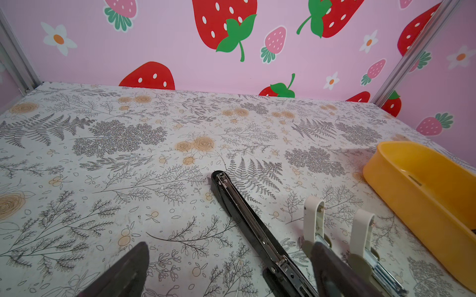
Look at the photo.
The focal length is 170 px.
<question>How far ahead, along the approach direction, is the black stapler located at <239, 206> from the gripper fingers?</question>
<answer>112 mm</answer>
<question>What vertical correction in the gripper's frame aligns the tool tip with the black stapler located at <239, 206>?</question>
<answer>down: 72 mm</answer>
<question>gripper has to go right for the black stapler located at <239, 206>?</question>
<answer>yes</answer>
